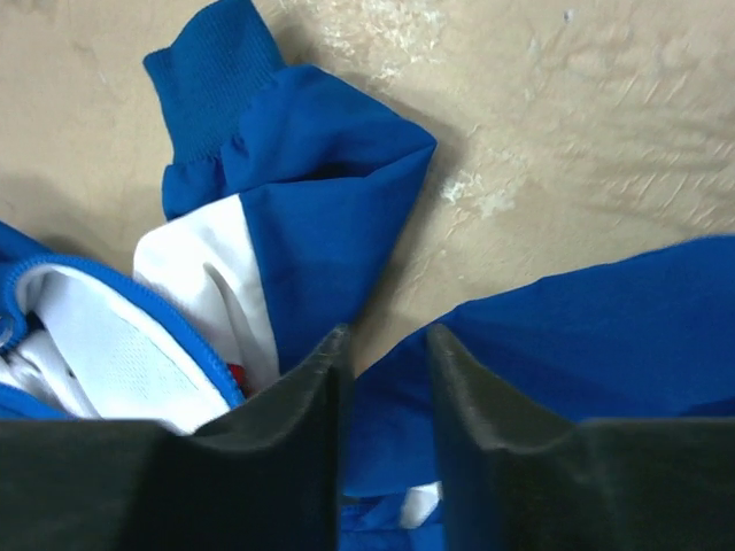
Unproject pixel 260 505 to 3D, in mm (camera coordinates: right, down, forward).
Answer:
(-12, 25, 55)

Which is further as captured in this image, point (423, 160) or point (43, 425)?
point (423, 160)

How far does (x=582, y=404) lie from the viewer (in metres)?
0.17

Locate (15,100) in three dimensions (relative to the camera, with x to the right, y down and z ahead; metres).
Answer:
(-0.205, -0.102, 0.302)

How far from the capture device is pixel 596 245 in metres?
0.17

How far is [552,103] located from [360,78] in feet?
0.25

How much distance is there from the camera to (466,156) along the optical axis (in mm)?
189

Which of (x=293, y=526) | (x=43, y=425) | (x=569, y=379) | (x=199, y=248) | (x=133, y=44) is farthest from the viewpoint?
(x=133, y=44)

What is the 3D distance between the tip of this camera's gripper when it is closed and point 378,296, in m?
0.07

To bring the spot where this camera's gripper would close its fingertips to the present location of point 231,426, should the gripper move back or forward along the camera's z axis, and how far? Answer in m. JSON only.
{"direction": "back", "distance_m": 0.074}

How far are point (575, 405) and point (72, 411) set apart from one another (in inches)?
8.43

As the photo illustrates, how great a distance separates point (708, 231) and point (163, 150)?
24.1cm

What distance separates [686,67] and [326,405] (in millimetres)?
154

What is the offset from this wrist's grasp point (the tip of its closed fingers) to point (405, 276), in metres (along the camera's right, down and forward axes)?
(0.009, -0.018, 0.059)

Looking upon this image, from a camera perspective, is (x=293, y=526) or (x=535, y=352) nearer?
(x=293, y=526)

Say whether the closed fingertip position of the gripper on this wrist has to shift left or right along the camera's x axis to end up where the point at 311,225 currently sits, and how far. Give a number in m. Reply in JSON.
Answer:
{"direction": "left", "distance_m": 0.028}

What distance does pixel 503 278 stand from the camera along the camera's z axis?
0.19 metres

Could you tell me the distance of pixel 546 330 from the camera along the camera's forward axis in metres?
0.17

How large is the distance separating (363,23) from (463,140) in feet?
0.20

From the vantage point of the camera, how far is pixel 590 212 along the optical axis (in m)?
0.17

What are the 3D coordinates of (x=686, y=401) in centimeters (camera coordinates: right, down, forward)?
(10.2, 4.0, 15.2)

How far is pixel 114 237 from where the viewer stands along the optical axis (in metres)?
0.28

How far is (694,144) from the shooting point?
0.509ft

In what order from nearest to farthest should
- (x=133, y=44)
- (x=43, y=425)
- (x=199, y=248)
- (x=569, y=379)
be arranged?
1. (x=43, y=425)
2. (x=569, y=379)
3. (x=199, y=248)
4. (x=133, y=44)

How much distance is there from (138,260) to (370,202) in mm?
96

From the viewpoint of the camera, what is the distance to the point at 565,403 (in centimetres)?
16.7

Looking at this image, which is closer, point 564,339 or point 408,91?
point 564,339
